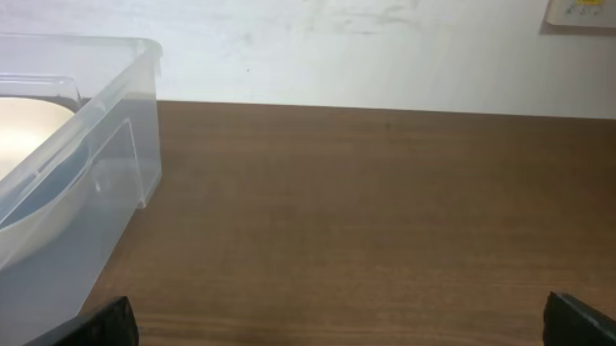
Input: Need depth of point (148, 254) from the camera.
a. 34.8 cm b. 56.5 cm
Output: a.
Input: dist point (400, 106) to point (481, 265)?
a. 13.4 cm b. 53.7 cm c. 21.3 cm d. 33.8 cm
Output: d.
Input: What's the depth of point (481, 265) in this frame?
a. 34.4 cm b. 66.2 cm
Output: a.
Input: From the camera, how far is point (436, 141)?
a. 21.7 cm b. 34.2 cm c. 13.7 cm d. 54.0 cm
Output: d.
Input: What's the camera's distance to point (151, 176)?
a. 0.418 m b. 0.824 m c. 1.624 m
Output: a.
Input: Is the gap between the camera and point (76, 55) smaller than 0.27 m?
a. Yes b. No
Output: b.
